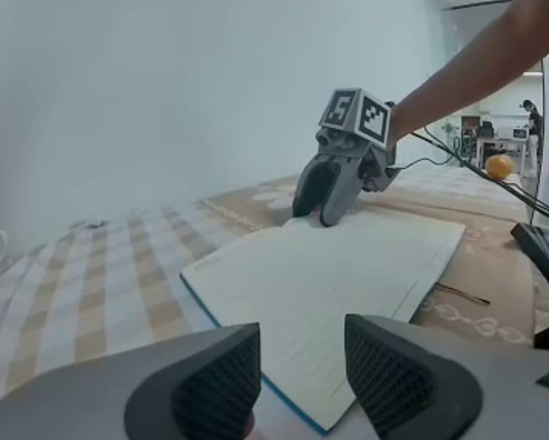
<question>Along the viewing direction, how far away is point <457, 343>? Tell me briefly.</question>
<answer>Point <457, 343> lies at roughly 6.3 cm from the camera.</answer>
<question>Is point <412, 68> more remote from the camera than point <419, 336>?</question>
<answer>yes</answer>
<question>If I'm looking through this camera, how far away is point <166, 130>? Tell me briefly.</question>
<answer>Relative to the camera, point <166, 130> sits at a depth of 49.4 cm.</answer>
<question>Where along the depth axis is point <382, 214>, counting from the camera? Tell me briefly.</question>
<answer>The distance between the lens and point <382, 214> is 33.2 cm.</answer>
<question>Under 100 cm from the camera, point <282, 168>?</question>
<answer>yes</answer>
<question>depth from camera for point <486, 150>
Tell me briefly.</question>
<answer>Looking through the camera, point <486, 150> is about 295.1 cm away.</answer>
